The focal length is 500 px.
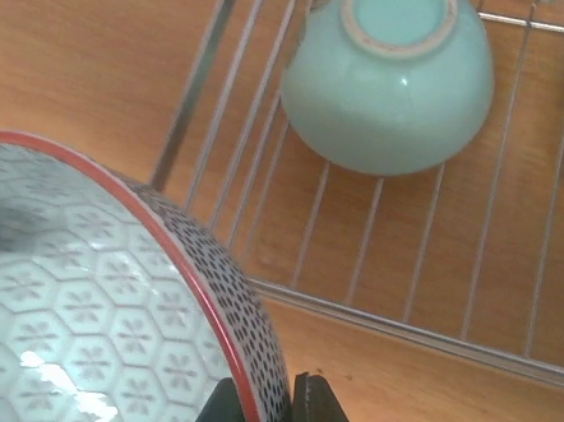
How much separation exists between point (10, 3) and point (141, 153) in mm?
176

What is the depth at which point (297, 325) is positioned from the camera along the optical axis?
280 millimetres

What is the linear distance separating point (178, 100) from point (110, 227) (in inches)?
9.21

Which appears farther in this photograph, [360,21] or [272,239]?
[272,239]

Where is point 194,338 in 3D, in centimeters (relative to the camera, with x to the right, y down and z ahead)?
(-2.1, 3.1, 11.9)

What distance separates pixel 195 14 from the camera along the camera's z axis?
36.0 centimetres

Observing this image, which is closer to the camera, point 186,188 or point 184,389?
point 184,389

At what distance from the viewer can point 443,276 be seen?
28.3cm

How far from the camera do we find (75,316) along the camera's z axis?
128 millimetres

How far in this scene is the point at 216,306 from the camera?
7.6cm

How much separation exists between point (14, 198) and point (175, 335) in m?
0.049

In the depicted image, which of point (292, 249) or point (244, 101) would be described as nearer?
point (292, 249)

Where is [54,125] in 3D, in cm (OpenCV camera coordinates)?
(-15.6, -5.8, 33.9)

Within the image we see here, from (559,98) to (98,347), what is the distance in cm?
30.3

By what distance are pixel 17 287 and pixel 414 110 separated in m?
0.190

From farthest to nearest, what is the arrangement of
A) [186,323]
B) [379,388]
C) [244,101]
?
[244,101], [379,388], [186,323]

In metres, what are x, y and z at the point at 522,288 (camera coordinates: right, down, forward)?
(0.132, 0.043, 0.276)

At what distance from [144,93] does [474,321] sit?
25.2cm

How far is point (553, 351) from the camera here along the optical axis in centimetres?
26.4

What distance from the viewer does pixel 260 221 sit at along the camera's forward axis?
0.303 meters

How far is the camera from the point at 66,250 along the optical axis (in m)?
0.124

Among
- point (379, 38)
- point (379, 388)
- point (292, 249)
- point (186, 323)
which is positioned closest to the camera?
point (186, 323)

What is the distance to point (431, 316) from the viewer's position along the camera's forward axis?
0.276m
